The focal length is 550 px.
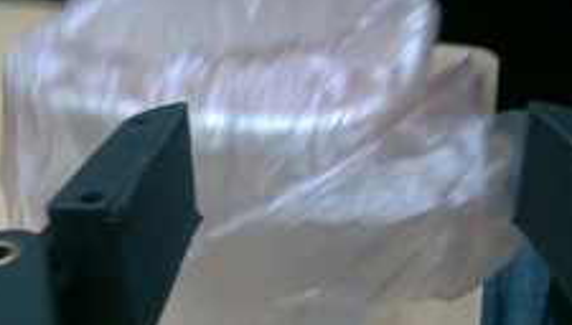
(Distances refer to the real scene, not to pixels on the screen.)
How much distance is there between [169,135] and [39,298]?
36 millimetres

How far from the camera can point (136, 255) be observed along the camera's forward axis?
0.257ft

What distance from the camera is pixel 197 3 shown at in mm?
234

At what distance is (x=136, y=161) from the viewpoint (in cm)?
8.4

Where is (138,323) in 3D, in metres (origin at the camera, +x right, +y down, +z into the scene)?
(-0.021, 0.023, 0.080)

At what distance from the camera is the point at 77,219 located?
0.073 meters

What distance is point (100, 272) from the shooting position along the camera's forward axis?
0.247 feet

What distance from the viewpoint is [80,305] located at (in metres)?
0.076

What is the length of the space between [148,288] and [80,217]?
17 mm

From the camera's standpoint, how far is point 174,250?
0.311 ft

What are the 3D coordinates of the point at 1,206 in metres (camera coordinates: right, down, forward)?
(-0.181, 0.028, 0.363)

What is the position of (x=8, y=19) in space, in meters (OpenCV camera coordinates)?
(-0.309, -0.161, 0.623)

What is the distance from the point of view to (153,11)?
0.231 metres

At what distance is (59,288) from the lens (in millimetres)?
72
